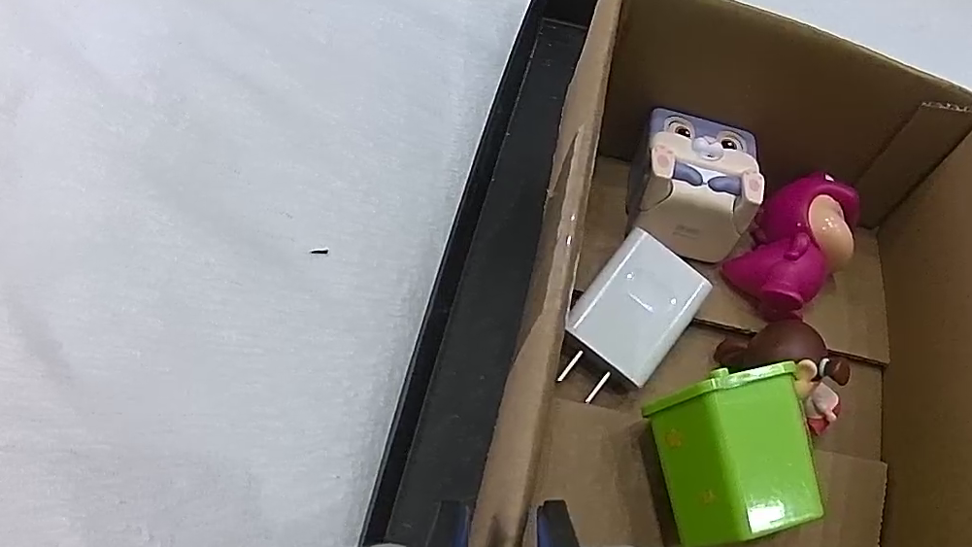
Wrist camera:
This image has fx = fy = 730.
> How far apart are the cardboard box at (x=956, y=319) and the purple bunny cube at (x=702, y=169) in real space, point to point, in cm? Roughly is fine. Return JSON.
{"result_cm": 11}
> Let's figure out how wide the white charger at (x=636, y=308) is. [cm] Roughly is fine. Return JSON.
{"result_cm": 4}
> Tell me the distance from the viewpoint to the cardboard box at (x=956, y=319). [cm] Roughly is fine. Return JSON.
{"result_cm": 22}
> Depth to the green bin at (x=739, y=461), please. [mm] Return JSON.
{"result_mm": 200}
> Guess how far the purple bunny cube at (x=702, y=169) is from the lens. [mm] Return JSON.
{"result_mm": 248}
